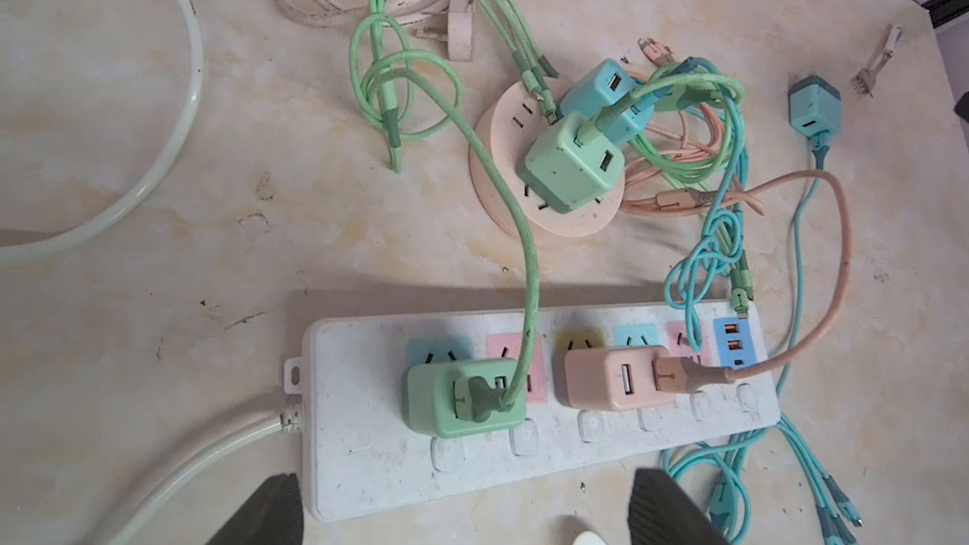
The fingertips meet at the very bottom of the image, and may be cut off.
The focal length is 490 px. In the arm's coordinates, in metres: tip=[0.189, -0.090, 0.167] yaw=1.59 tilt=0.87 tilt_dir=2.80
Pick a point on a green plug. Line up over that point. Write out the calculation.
Green plug: at (458, 397)
Spot straight below the gripper: (338, 451)
Error right in the picture ≈ 0.034 m
Error up in the picture ≈ 0.019 m
Picture right, in the arm's axes = (cos(yaw), sin(yaw)) = (cos(1.59), sin(1.59)) = (-0.019, 1.000)
Picture up, in the arm's axes = (-sin(yaw), cos(yaw)) = (-1.000, -0.019)
Move = error right * picture right + error up * picture up = 0.034 * (-0.019, 1.000) + 0.019 * (-1.000, -0.019) = (-0.020, 0.034) m
New position = tip + move = (0.189, -0.090) + (-0.020, 0.034) = (0.169, -0.056) m
Distance to move = sqrt((-0.020)^2 + 0.034^2) = 0.039 m
Lined up already (within 0.02 m)? 0.039 >= 0.02, so no
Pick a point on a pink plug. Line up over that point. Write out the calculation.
Pink plug: at (611, 379)
Spot straight below the gripper: (338, 451)
Error right in the picture ≈ 0.114 m
Error up in the picture ≈ 0.026 m
Picture right, in the arm's axes = (cos(yaw), sin(yaw)) = (cos(1.59), sin(1.59)) = (-0.019, 1.000)
Picture up, in the arm's axes = (-sin(yaw), cos(yaw)) = (-1.000, -0.019)
Move = error right * picture right + error up * picture up = 0.114 * (-0.019, 1.000) + 0.026 * (-1.000, -0.019) = (-0.028, 0.114) m
New position = tip + move = (0.189, -0.090) + (-0.028, 0.114) = (0.161, 0.024) m
Distance to move = sqrt((-0.028)^2 + 0.114^2) = 0.117 m
Lined up already (within 0.02 m)? 0.117 >= 0.02, so no
